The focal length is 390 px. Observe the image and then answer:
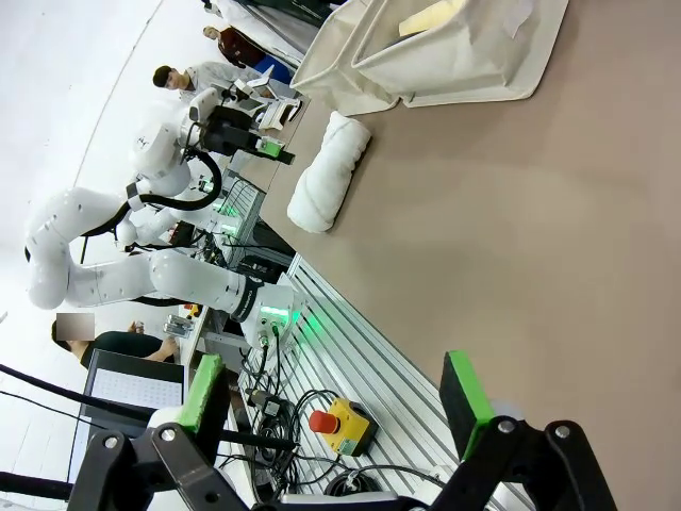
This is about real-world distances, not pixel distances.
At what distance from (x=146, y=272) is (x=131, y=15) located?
5.305m

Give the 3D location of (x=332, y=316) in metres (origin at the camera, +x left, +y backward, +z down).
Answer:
(0.020, -0.863, 0.118)

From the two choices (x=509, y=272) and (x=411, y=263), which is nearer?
(x=509, y=272)

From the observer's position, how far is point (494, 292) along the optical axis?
1.128 feet

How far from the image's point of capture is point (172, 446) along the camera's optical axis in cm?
8.5

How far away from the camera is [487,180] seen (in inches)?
15.64

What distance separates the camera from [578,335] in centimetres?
25.7

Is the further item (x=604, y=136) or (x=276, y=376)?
(x=276, y=376)

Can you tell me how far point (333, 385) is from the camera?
77.2 cm

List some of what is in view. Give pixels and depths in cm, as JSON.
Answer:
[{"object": "basket", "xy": [458, 75], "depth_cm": 40.2}, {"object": "red stop button", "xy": [325, 423], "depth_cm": 60.2}, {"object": "white towel", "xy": [328, 171], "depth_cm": 64.0}]

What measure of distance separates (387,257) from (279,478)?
1.926 ft

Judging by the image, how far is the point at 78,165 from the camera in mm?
4172

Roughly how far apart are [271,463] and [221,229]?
4.772 feet

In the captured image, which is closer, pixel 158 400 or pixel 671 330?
pixel 671 330

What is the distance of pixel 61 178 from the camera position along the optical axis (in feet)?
13.382

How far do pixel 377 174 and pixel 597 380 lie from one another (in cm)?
46.1

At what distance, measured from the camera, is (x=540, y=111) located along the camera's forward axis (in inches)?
13.95

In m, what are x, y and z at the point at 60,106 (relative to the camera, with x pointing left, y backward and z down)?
(3.746, -3.853, -2.092)
